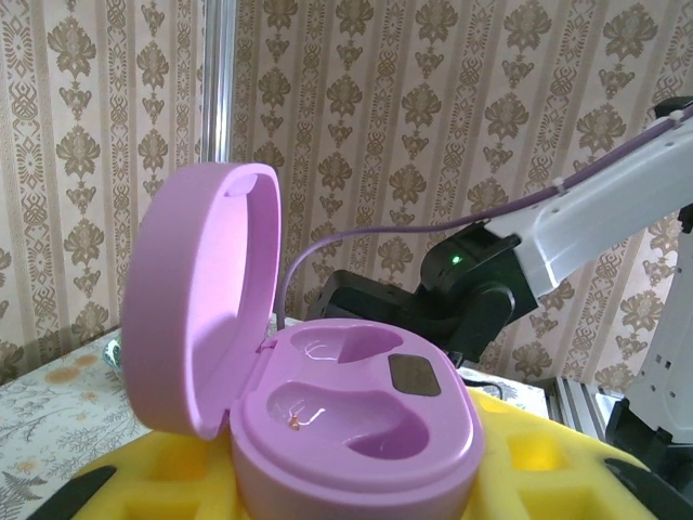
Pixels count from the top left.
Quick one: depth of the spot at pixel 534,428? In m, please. 0.070 meters
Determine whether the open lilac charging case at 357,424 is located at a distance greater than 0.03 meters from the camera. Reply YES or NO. YES
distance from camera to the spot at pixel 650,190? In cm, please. 30.3 centimeters
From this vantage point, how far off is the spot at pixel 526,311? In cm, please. 31.0 centimeters
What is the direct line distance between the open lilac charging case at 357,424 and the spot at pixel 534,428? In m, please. 0.030 meters
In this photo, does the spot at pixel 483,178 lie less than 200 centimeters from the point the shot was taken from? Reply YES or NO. YES
